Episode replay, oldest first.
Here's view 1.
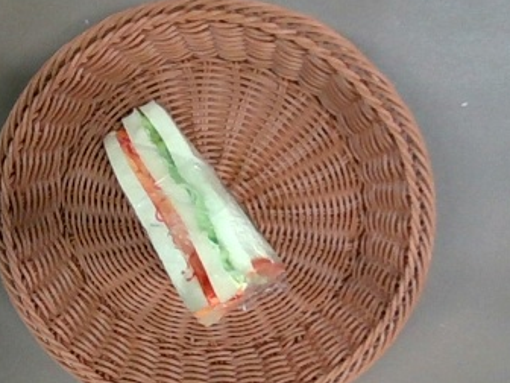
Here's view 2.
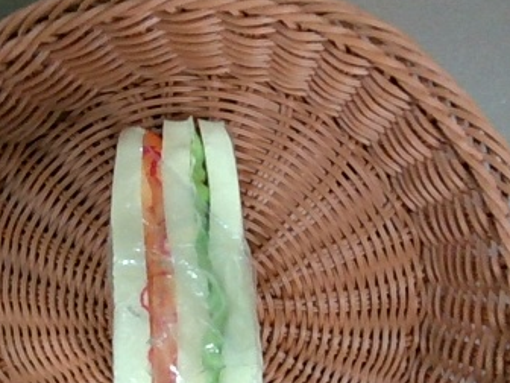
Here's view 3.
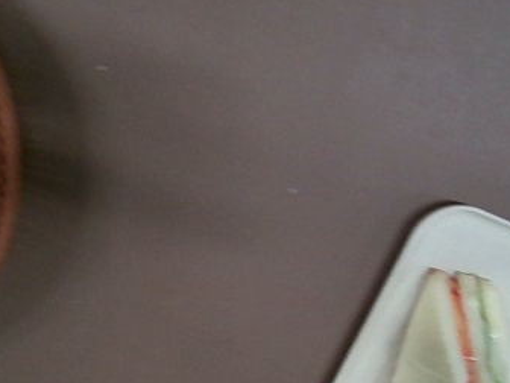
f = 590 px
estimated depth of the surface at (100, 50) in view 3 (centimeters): 38
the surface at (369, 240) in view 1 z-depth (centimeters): 42
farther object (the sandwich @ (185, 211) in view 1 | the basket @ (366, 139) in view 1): basket
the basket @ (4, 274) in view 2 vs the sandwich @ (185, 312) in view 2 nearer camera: sandwich
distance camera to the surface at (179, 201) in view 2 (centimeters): 22
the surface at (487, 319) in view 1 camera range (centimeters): 46
